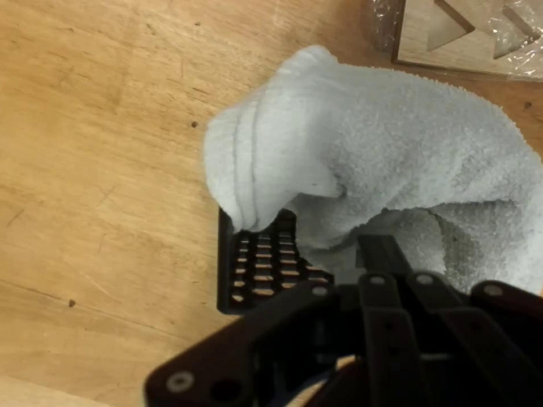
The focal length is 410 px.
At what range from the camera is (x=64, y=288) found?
330 mm

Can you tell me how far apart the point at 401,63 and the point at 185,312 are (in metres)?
0.250

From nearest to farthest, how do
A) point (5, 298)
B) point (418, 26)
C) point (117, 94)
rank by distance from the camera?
point (418, 26) < point (117, 94) < point (5, 298)

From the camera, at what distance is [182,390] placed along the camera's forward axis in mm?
85

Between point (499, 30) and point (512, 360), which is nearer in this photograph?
point (512, 360)

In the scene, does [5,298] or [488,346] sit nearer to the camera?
[488,346]

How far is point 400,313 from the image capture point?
0.100m

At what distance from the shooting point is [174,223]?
320 mm

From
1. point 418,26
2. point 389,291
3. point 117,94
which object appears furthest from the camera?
point 117,94

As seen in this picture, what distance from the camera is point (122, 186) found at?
313mm

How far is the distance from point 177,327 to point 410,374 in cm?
28.8

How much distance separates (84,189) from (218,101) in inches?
4.60

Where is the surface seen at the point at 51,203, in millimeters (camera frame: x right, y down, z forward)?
(-160, 0, 316)

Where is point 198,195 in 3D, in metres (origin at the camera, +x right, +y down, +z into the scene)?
(-0.054, -0.006, 0.315)

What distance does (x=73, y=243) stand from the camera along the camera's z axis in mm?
323

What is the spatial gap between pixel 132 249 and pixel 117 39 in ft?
0.493

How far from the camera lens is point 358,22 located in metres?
0.289

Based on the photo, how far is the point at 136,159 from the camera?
1.014ft

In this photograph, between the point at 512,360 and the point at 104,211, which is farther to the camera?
the point at 104,211

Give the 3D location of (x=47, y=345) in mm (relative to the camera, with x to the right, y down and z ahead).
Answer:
(-175, 112, 341)

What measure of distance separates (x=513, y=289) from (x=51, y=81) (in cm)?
30.5

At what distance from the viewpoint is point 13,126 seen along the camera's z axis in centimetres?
30.3
